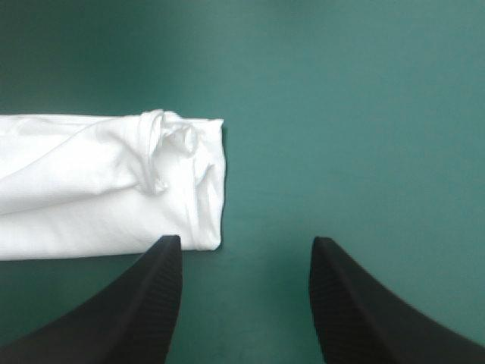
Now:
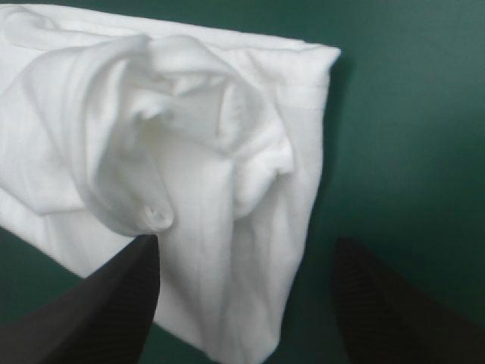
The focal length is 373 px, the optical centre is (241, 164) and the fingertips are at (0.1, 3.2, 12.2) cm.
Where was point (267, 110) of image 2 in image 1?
[200, 142]
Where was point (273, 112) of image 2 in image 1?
[201, 144]
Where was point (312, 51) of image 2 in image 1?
[212, 121]
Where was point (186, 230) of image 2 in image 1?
[175, 191]
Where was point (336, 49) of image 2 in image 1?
[222, 119]
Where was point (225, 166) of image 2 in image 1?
[189, 161]
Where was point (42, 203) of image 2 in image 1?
[105, 185]
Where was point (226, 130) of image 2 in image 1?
[188, 146]
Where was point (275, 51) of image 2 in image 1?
[197, 123]
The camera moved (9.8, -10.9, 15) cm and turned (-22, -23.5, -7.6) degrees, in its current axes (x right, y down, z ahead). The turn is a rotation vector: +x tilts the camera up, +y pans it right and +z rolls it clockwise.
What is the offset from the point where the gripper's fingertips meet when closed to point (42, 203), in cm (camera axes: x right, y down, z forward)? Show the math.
Same point in image 1: (105, 185)
Lens distortion: small
Without the rotation = (105, 185) rotated by (22, 23.5, 7.6) degrees = (270, 30)
Parallax in x = 270 − 42 = 228 px
Pixels from centre = 270 − 241 = 29 px
Depth = (focal length × move right − pixels from centre × move ahead) / parallax = (373 × 9.8 − 29 × 15) / 228 = (3655.4 − 435) / 228 = 3220.4 / 228 = 14.1 cm
Right of the camera = (x − centre x) × depth / focal length = (42 − 241) × 14.1 / 373 = -7.5 cm
Down from the camera = (y − centre y) × depth / focal length = (203 − 164) × 14.1 / 373 = 1.5 cm
From the fingertips = (right, down, depth) − fingertips = (-7.5, 1.5, 14.1) − (0.1, 3.2, 12.2) = (-7.6, -1.7, 1.9) cm
Between the fingers? no
